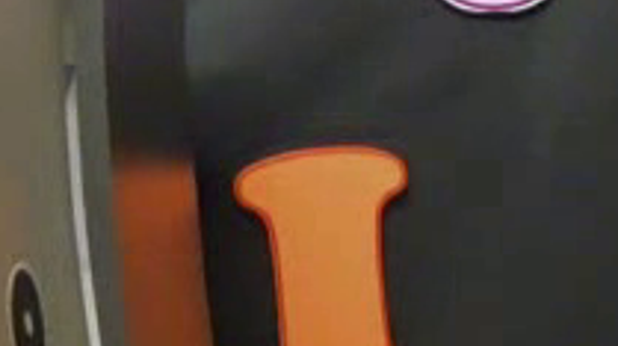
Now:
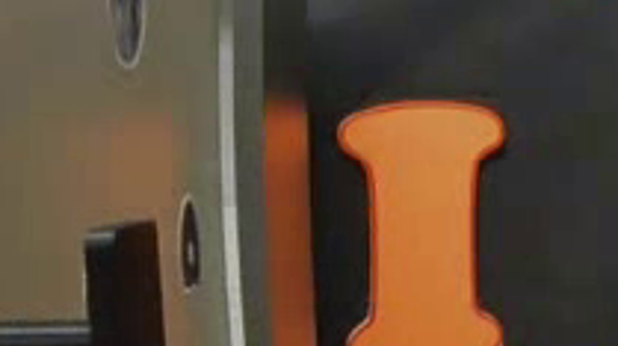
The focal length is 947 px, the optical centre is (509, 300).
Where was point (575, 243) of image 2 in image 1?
[488, 283]
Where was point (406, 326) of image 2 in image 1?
out of view
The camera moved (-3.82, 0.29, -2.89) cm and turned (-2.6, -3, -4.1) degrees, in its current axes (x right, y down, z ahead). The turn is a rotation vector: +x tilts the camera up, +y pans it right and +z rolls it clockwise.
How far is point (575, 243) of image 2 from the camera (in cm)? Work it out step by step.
Match in image 1: (488, 283)
Lens distortion: too large to triangulate
Depth ≈ 106.3 cm
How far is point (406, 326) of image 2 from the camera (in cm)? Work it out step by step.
Match in image 1: out of view, so can't triangulate
Depth ≈ 105.4 cm
